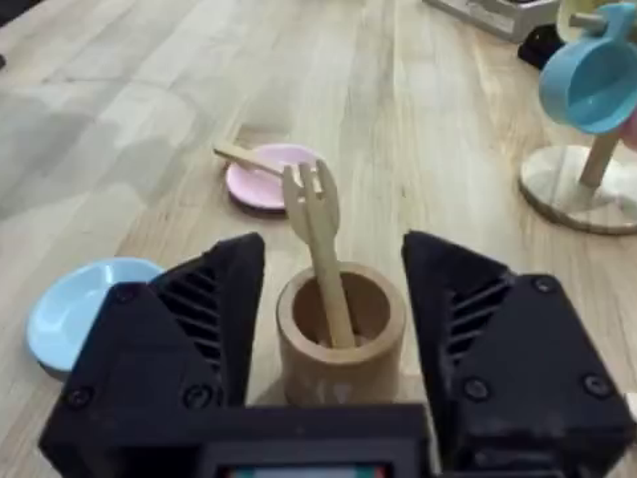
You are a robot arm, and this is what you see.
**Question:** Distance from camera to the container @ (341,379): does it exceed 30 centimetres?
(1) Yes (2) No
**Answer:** 2

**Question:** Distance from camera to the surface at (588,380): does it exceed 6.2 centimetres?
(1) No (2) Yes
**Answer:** 2

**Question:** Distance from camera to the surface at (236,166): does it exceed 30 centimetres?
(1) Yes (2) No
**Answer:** 1

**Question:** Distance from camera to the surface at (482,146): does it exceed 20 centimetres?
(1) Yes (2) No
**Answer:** 1

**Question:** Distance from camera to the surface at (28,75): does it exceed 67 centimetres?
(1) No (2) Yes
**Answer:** 1

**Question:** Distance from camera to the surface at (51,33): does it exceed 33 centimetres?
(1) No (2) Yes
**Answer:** 2

